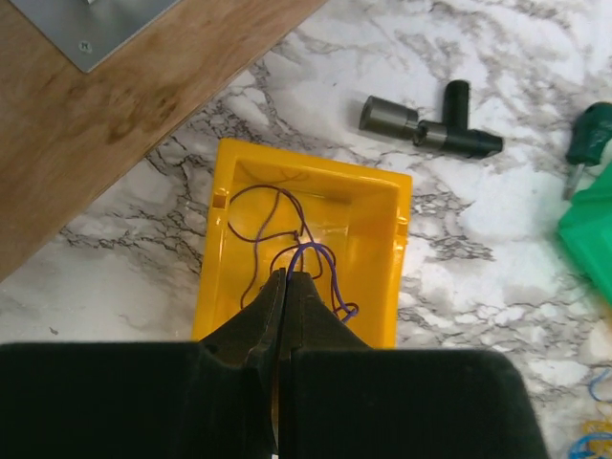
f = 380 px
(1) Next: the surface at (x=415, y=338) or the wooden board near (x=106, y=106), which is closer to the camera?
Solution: Closer: the wooden board near (x=106, y=106)
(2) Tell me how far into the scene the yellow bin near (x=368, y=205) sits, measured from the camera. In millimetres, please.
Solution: I'd say 268 mm.
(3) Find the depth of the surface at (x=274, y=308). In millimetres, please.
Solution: 103 mm, roughly.
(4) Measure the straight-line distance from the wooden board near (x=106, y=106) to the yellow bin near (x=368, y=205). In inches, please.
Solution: Roughly 7.4 in in a straight line.
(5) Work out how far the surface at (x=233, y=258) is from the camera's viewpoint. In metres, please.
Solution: 0.275 m.
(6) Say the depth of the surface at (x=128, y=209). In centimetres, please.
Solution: 25.9 cm or so.
